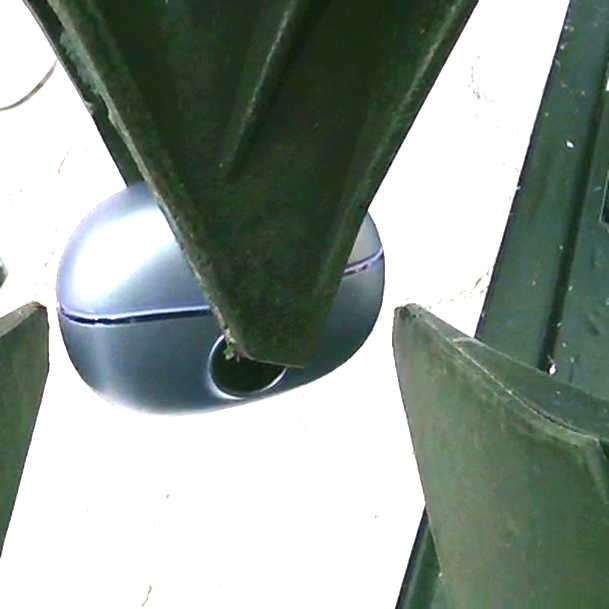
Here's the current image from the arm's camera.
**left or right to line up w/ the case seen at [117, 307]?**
left

